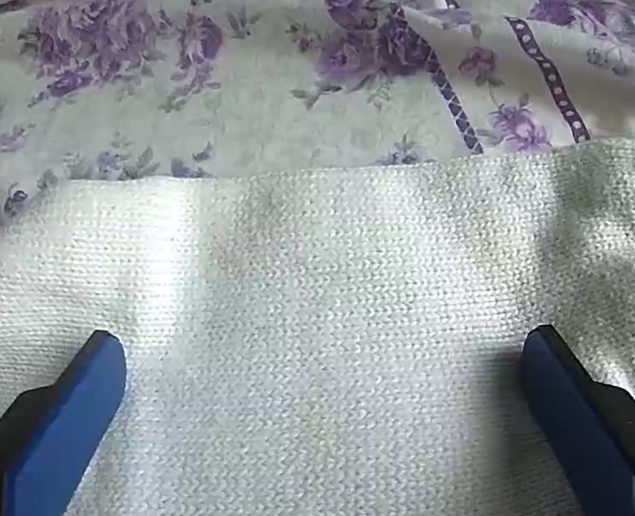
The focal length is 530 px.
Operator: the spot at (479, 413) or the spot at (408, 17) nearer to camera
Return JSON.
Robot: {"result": "spot at (479, 413)"}
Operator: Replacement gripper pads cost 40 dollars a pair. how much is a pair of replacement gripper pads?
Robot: A pair costs 40 dollars.
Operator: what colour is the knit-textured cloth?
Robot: The knit-textured cloth is white.
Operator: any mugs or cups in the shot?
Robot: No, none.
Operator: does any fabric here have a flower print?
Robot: Yes, one does.
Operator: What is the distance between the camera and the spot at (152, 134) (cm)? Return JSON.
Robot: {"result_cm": 15.8}
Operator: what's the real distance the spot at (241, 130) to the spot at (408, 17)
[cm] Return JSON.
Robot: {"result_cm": 6.3}
